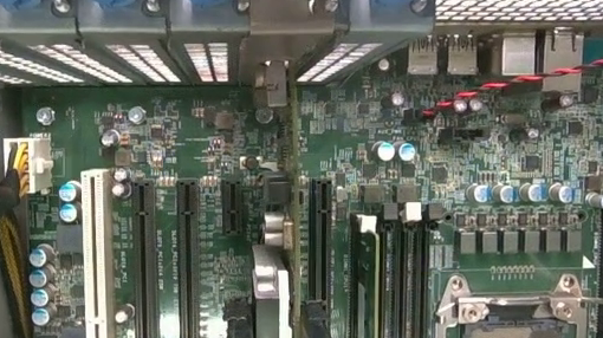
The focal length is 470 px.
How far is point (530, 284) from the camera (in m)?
0.226
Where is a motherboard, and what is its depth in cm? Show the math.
Location: (452, 228)
Opposite edges: (29, 204), (602, 241)
Apparent size = √((602 - 29)² + (241 - 204)²) = 574 px
Real size ≈ 27.7 cm
Depth = focal length × real size / apparent size = 470 × 27.7 / 574 = 22.7 cm
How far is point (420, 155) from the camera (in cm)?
22.0
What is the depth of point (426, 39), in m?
0.202
